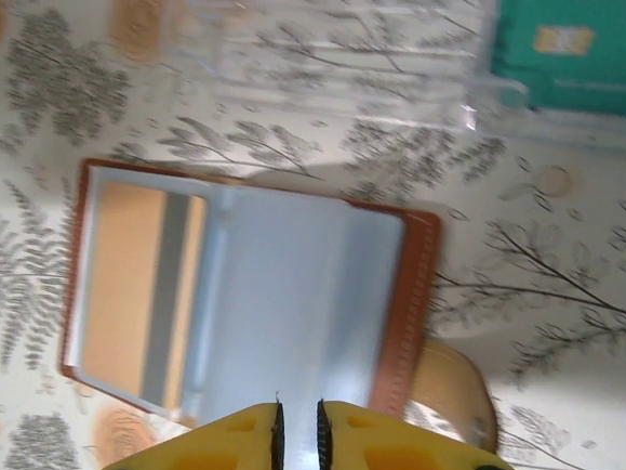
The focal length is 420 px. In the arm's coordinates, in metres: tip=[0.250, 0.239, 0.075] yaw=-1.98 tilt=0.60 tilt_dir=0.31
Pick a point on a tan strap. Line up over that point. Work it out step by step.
Tan strap: at (448, 381)
Where the gripper would land: (367, 363)
Offset right in the image ≈ 0.026 m
Offset up in the image ≈ -0.005 m
Image right, in the arm's axes = (cos(yaw), sin(yaw)) = (cos(-1.98), sin(-1.98)) = (-0.398, -0.917)
Image up, in the arm's axes = (-sin(yaw), cos(yaw)) = (0.917, -0.398)
Move = offset right * image right + offset up * image up = 0.026 * (-0.398, -0.917) + (-0.005) * (0.917, -0.398) = (-0.015, -0.022) m
Target = tip + move = (0.250, 0.239) + (-0.015, -0.022) = (0.235, 0.217) m
Distance to move = sqrt((-0.015)^2 + (-0.022)^2) = 0.027 m
Already lined up (within 0.02 m)? 0.027 >= 0.02, so no
